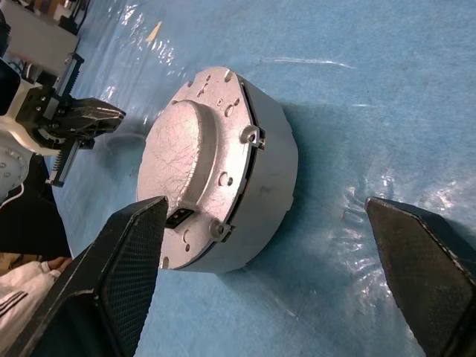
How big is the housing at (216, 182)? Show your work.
Real span ≈ 8.6 cm
Edge pixels: (205, 272), (230, 70)
Span in the image = √((230 - 205)² + (272 - 70)²) = 204 px
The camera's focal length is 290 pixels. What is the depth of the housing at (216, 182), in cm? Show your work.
Distance from the camera = focal length · real span / span in the image = 290 · 8.6 / 204 = 12.2 cm
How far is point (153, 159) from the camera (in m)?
0.141
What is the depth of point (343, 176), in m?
0.119
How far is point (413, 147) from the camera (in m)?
0.103
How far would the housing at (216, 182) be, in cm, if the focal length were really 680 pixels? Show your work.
Distance from the camera = focal length · real span / span in the image = 680 · 8.6 / 204 = 28.7 cm
